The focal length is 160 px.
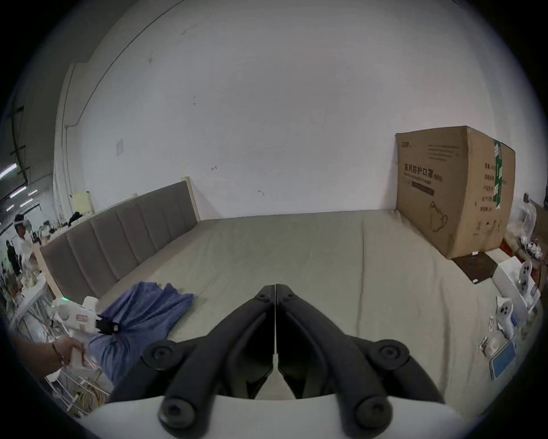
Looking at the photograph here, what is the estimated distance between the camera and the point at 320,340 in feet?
0.17

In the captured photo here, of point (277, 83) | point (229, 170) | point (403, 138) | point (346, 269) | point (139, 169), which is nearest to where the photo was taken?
point (346, 269)

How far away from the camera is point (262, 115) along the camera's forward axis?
0.90 metres

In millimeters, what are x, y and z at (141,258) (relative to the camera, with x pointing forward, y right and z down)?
(730, -770, 225)

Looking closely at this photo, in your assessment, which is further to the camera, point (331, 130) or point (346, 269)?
point (331, 130)

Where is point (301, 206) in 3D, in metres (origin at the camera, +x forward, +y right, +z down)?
(1.076, 0.185, -0.085)

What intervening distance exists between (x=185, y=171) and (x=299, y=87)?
1045mm

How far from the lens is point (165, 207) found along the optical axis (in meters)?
0.95

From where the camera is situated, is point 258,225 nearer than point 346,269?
No

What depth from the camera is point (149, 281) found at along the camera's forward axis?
0.55m

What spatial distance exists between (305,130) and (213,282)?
0.94 meters

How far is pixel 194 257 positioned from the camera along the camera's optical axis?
716mm

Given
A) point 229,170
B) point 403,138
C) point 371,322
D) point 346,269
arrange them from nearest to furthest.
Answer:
point 371,322
point 346,269
point 403,138
point 229,170

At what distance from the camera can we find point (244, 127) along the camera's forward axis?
0.95 m

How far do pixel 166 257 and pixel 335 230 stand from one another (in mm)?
905

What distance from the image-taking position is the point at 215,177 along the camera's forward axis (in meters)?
1.14

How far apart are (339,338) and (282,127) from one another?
105.5cm

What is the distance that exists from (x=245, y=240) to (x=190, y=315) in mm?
481

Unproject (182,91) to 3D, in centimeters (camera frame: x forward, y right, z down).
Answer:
(90.8, -74.2, -103.3)

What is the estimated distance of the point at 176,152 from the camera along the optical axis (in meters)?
1.13

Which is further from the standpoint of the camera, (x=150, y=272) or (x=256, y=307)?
(x=150, y=272)

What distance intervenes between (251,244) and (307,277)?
1.174ft

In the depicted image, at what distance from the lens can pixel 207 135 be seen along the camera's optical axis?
1.02 metres
